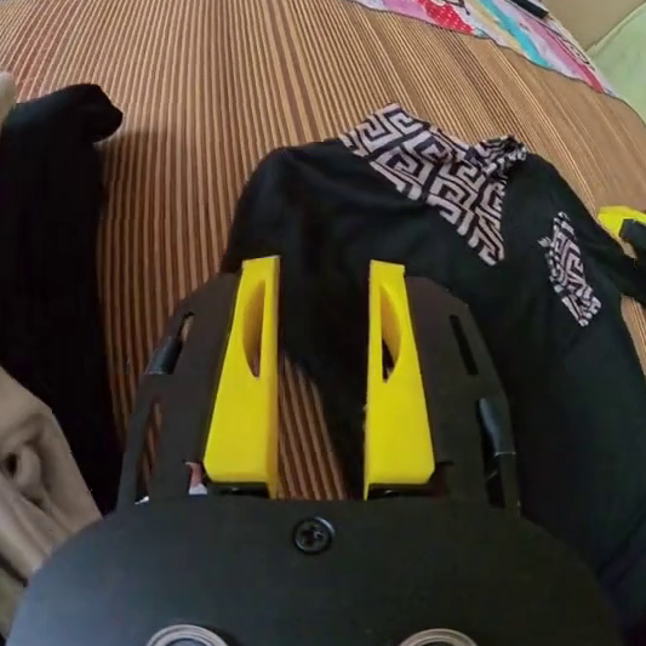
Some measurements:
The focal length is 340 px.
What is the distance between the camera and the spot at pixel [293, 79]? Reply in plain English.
347 mm.
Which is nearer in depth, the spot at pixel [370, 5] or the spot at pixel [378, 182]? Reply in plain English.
I'd say the spot at pixel [378, 182].
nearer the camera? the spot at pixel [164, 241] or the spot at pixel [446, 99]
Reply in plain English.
Going with the spot at pixel [164, 241].
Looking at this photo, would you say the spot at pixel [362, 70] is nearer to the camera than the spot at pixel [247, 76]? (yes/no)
No.
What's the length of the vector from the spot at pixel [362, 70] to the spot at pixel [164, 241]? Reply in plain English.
approx 365 mm
